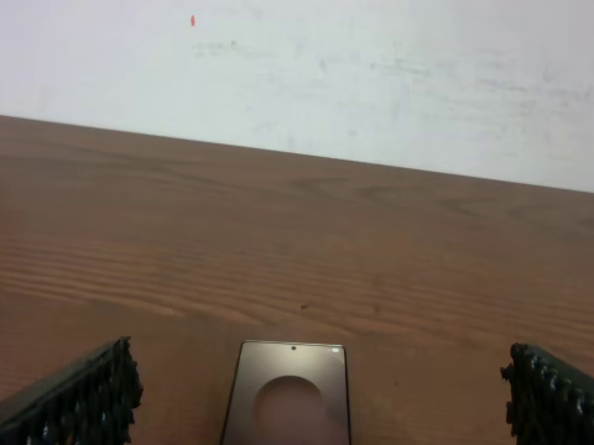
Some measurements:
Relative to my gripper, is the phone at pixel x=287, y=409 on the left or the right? left
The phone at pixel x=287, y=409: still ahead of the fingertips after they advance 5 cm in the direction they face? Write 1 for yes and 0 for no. 1
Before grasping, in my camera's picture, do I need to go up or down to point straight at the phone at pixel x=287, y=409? down
